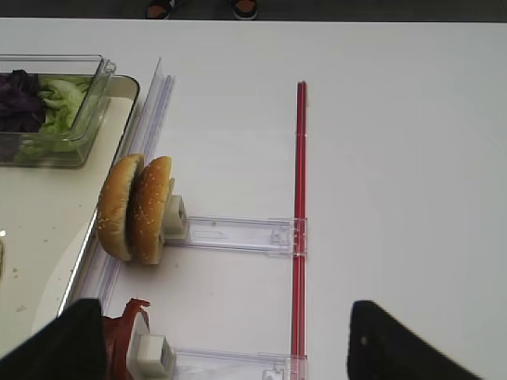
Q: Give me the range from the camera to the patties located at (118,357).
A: ~0.292 m
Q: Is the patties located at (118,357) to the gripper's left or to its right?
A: left
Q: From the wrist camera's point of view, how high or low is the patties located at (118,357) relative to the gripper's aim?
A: down by 0.121 m
